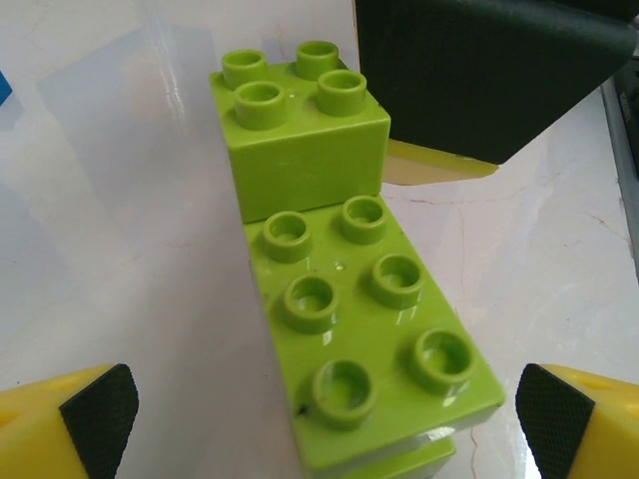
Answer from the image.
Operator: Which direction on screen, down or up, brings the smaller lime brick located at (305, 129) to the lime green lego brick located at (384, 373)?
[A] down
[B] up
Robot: A
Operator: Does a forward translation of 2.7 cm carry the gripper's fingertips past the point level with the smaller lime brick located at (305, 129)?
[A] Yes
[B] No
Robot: A
